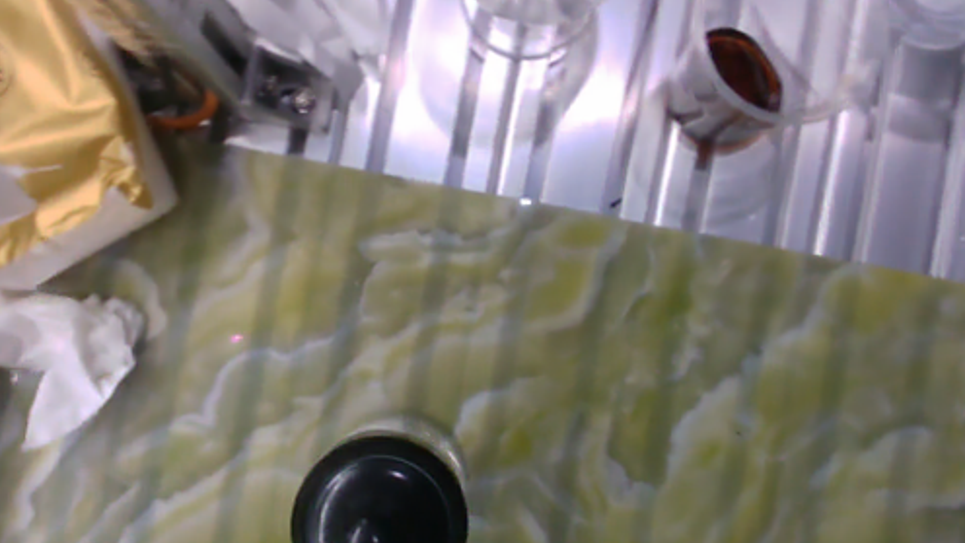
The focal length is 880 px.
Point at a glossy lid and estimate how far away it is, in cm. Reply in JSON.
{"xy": [378, 514], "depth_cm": 28.4}
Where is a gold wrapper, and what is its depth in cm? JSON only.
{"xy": [8, 108], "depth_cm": 35.8}
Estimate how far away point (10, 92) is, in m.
0.360
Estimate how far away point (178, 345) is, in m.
0.424
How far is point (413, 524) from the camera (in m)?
0.296
